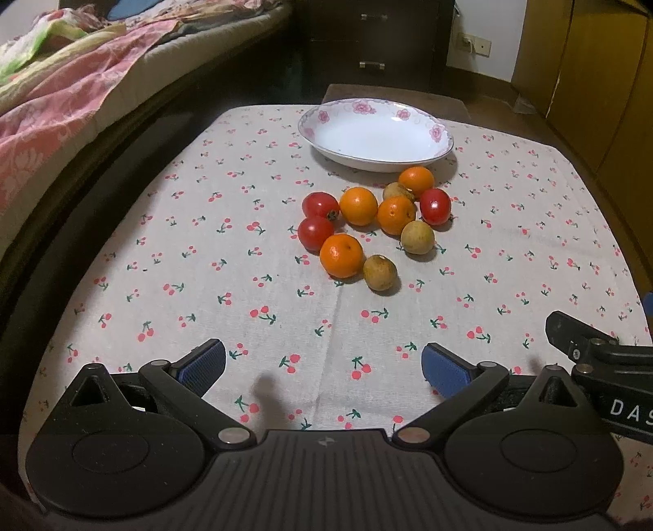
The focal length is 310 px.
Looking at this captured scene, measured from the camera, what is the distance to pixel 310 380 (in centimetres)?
18.6

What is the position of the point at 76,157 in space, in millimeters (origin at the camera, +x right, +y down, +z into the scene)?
(-255, -120, 216)

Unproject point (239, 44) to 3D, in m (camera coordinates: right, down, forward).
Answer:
(-0.189, -0.506, 0.508)

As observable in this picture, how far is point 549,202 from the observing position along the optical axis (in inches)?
11.71

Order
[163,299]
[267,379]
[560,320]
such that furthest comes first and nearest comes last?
1. [163,299]
2. [267,379]
3. [560,320]

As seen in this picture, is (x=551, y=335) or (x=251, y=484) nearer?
(x=251, y=484)

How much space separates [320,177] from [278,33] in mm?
746

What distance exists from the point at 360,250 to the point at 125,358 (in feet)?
0.644

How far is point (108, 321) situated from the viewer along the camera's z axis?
203 millimetres

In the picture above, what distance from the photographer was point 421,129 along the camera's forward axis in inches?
14.12

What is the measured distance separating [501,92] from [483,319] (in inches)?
61.92

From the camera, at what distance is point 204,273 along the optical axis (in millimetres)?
235

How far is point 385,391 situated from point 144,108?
1.377ft

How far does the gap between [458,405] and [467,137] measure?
1.382 feet

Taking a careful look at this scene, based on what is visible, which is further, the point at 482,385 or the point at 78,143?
the point at 78,143

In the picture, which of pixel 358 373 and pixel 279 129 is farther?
pixel 279 129

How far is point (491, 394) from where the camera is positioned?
75mm

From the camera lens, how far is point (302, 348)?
200mm

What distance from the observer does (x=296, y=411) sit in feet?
0.571

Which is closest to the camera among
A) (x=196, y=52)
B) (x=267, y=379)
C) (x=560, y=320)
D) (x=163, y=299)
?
(x=560, y=320)

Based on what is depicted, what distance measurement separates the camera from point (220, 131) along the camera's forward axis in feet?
1.263

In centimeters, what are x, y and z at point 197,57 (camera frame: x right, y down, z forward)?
(-21.1, -35.7, 37.2)

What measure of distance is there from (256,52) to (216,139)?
431mm
